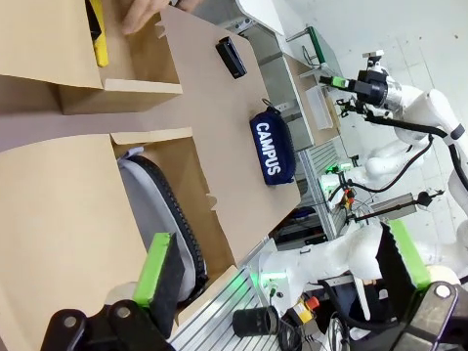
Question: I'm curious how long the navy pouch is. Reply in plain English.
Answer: I make the navy pouch about 8.4 inches.

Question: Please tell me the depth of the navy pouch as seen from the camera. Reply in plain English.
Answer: 40.2 inches.

